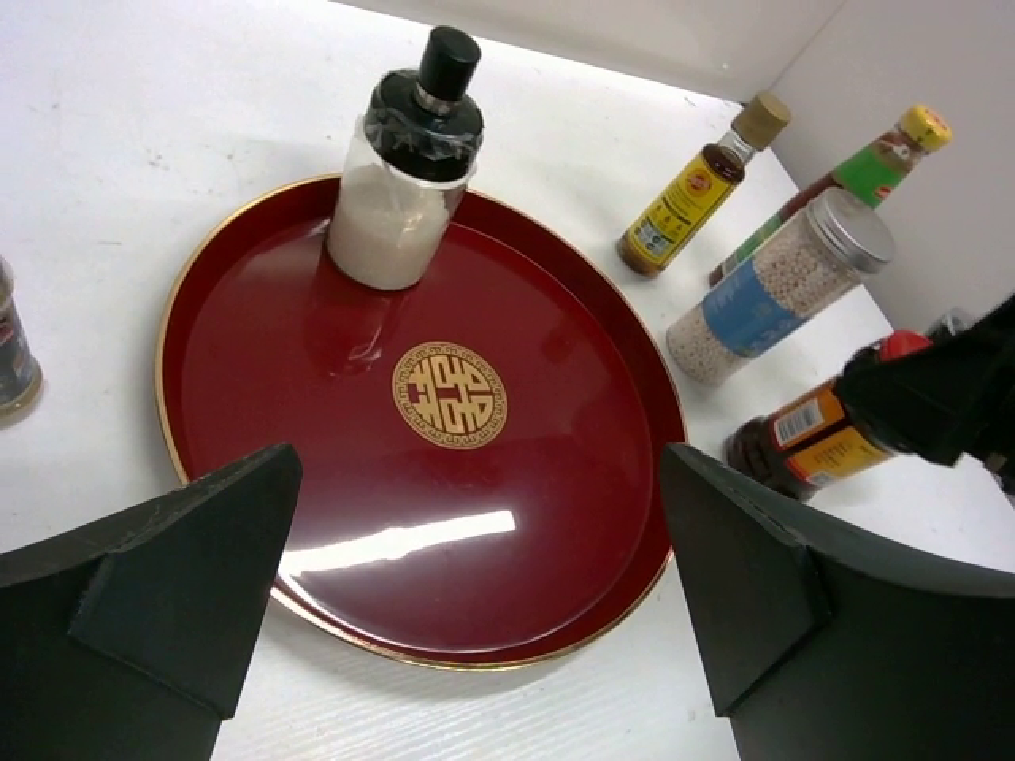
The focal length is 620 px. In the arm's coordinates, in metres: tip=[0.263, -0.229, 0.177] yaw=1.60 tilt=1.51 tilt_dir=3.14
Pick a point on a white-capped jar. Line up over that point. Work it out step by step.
White-capped jar: pixel (833, 244)
Where the gripper would land: (327, 620)
Error right in the image ≈ 0.229 m
Error up in the image ≈ 0.200 m
Image right, in the arm's axes = (cos(yaw), sin(yaw)) = (cos(1.60), sin(1.60)) = (-0.029, 1.000)
Image up, in the arm's axes = (-sin(yaw), cos(yaw)) = (-1.000, -0.029)
Move = error right × image right + error up × image up = 0.229 × (-0.029, 1.000) + 0.200 × (-1.000, -0.029) = (-0.207, 0.223) m
Target = tip + move = (0.263, -0.229) + (-0.207, 0.223) = (0.056, -0.006) m
Distance to move = √((-0.207)² + 0.223²) = 0.304 m
Already lined up (within 0.02 m)? 0.304 ≥ 0.02, so no
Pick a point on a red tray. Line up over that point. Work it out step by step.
Red tray: pixel (481, 416)
Where the gripper would land: (327, 620)
Error right in the image ≈ 0.070 m
Error up in the image ≈ 0.122 m
Image right, in the arm's axes = (cos(yaw), sin(yaw)) = (cos(1.60), sin(1.60)) = (-0.029, 1.000)
Image up, in the arm's axes = (-sin(yaw), cos(yaw)) = (-1.000, -0.029)
Move = error right × image right + error up × image up = 0.070 × (-0.029, 1.000) + 0.122 × (-1.000, -0.029) = (-0.124, 0.066) m
Target = tip + move = (0.263, -0.229) + (-0.124, 0.066) = (0.139, -0.163) m
Distance to move = √((-0.124)² + 0.066²) = 0.140 m
Already lined up (within 0.02 m)? 0.140 ≥ 0.02, so no
